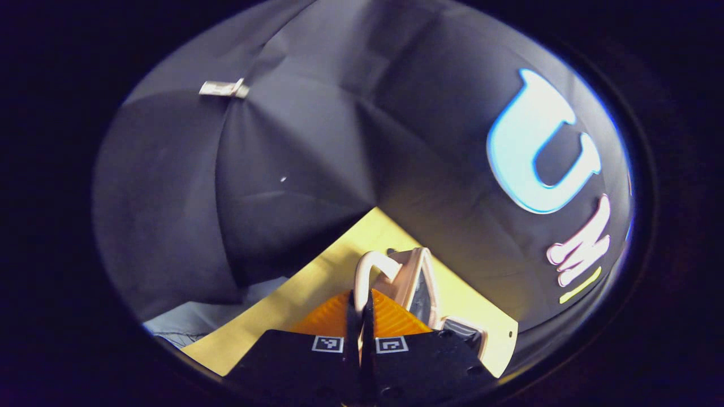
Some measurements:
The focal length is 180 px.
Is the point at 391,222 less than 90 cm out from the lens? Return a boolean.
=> True
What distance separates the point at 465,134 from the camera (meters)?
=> 0.266 m
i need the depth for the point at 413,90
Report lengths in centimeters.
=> 25.8 cm
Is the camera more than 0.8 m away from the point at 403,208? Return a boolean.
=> False
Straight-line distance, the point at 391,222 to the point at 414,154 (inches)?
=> 9.9 in
